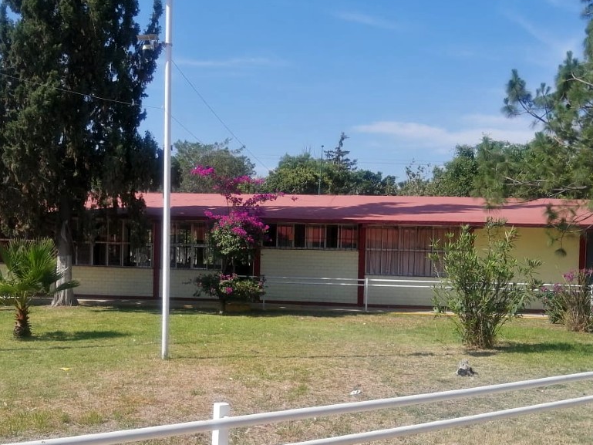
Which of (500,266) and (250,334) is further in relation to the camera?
(250,334)

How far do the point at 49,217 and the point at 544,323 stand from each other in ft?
42.4

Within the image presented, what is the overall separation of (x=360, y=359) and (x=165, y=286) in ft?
10.9

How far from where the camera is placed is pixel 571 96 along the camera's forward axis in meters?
16.0

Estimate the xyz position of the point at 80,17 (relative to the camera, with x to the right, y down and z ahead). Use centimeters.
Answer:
(-547, -521, 1825)

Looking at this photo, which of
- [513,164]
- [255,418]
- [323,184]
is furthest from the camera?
[323,184]

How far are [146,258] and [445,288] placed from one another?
11.4m

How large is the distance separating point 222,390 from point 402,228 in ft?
43.9

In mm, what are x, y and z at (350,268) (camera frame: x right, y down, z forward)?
(1572, 1336, 21756)

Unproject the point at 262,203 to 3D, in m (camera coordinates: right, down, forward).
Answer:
(-1.00, -0.56, 21.41)

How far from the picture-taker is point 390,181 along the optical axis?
173 ft

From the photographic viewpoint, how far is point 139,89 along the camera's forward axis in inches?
769

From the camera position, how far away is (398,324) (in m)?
17.6

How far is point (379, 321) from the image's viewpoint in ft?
59.0

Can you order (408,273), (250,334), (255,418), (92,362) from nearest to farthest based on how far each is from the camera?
1. (255,418)
2. (92,362)
3. (250,334)
4. (408,273)

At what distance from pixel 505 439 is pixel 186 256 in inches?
623

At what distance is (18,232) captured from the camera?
1896 centimetres

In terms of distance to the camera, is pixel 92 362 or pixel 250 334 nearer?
pixel 92 362

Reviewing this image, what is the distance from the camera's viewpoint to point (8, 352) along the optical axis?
1159cm

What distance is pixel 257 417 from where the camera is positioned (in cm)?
398

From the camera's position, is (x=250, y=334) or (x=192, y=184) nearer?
(x=250, y=334)

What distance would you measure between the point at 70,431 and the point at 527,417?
4.85m

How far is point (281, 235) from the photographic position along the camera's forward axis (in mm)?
21971
